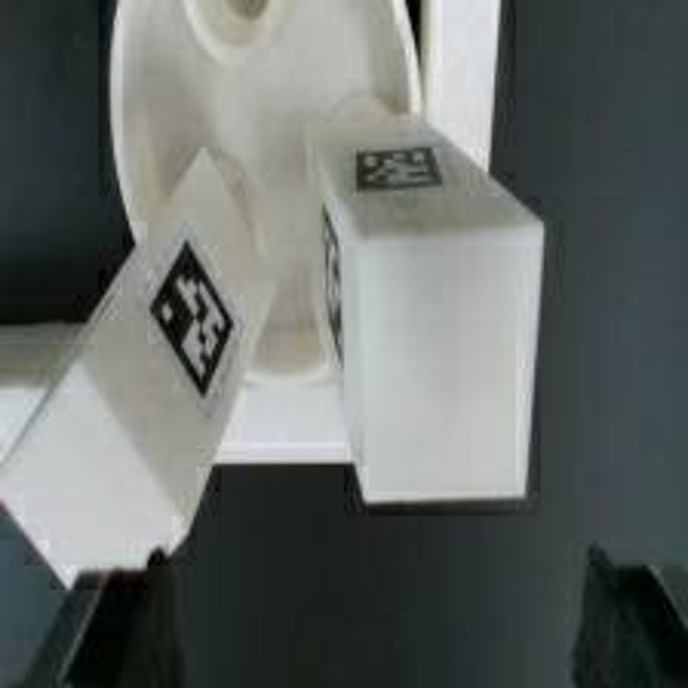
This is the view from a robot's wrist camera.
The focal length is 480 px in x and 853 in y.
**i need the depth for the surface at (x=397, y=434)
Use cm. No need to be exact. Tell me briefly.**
10 cm or so.

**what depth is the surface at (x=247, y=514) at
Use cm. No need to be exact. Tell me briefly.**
Looks like 24 cm.

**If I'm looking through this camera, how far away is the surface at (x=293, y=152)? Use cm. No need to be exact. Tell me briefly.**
Around 18 cm.

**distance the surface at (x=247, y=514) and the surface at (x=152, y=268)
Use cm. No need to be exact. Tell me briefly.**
roughly 12 cm

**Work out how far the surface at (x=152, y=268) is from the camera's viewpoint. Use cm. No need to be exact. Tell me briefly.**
13 cm from the camera.

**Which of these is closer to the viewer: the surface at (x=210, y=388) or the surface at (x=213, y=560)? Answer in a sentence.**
The surface at (x=210, y=388) sits closer.

